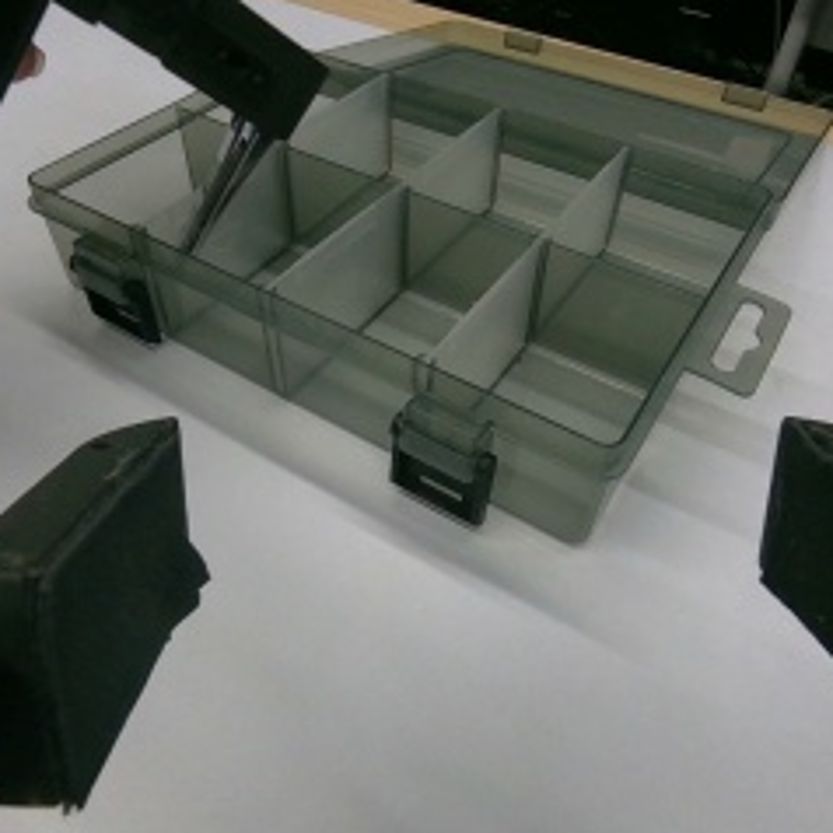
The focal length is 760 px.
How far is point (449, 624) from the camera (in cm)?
17.9
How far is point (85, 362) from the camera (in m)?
0.24
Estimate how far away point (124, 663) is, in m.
0.07
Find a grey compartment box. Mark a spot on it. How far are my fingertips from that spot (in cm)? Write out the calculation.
Where the fingertips would meet: at (471, 456), depth ~ 11.2 cm
Grey compartment box: at (460, 267), depth ~ 24.1 cm
Ahead = object depth - fingertip depth = 24.1 - 11.2 = 12.9 cm
Right of the fingertips ~ 0.7 cm
Down from the fingertips ~ -5.2 cm
Straight-line distance = sqrt(ahead**2 + right**2 + down**2) = sqrt(12.9**2 + 0.7**2 + (-5.2)**2) = 13.9 cm
